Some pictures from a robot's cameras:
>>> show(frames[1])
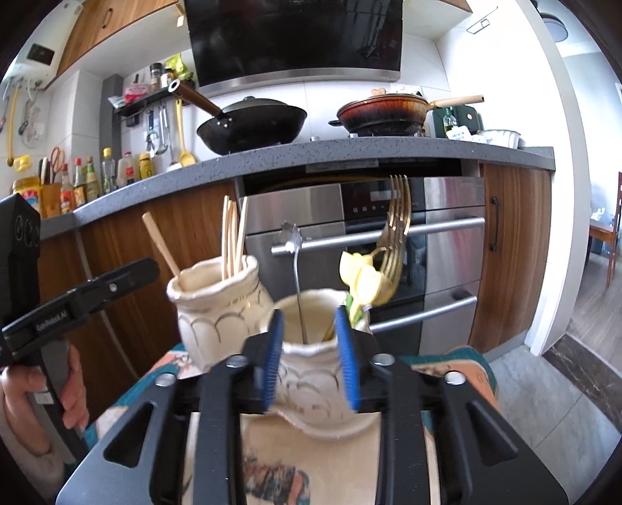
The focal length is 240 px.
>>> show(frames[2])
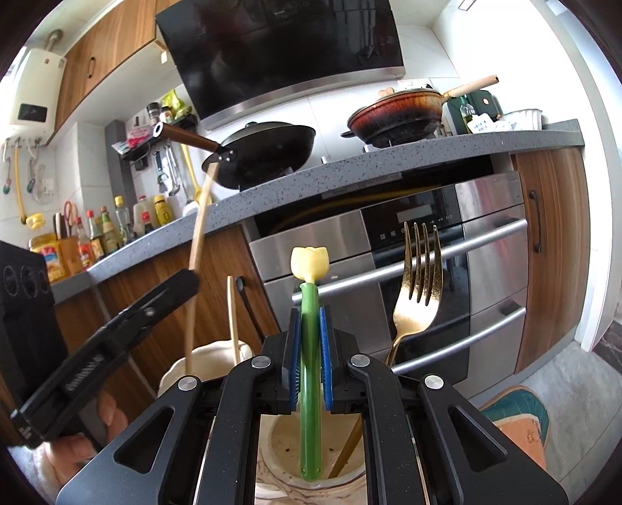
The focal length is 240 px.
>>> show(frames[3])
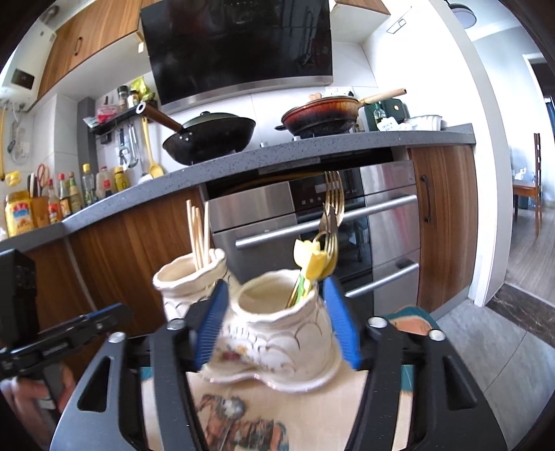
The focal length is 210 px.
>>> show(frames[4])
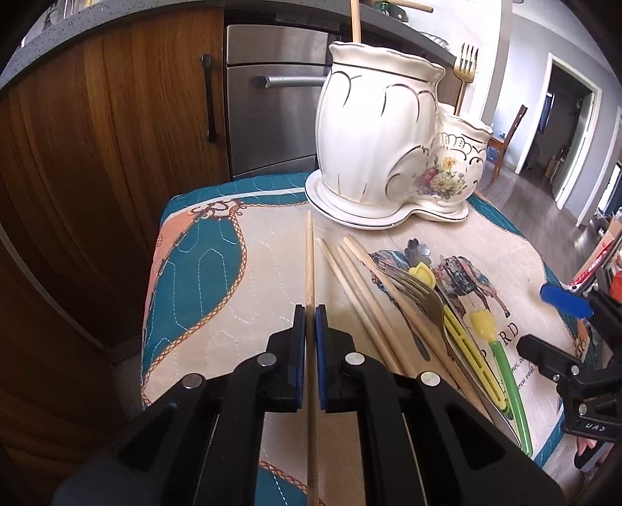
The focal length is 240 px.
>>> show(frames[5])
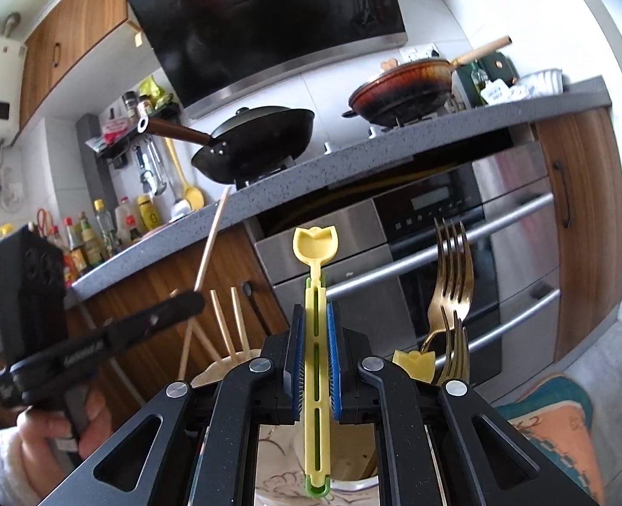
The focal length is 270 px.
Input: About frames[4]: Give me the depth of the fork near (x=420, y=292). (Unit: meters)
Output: 0.161
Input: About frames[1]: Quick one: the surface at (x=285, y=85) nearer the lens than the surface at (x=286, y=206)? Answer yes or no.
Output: no
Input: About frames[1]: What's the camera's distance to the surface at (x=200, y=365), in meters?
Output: 0.169
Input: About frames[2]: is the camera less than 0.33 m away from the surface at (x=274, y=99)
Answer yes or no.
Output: no
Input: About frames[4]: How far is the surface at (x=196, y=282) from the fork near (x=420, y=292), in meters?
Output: 0.160
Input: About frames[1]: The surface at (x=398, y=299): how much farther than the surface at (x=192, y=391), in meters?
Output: 0.481
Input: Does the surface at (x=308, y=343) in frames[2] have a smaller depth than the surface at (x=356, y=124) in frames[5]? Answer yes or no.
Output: yes
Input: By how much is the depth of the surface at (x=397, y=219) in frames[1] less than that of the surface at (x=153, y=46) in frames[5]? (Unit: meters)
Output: 0.439
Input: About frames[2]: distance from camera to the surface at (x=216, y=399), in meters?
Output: 0.065
